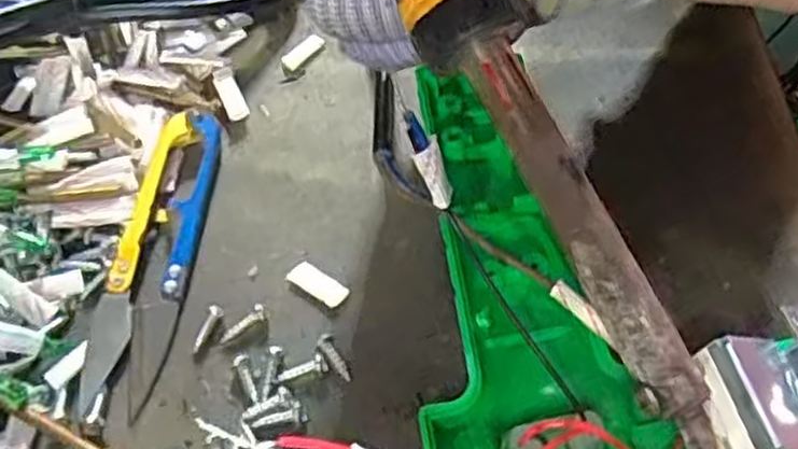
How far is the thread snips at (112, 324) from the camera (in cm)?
24.1
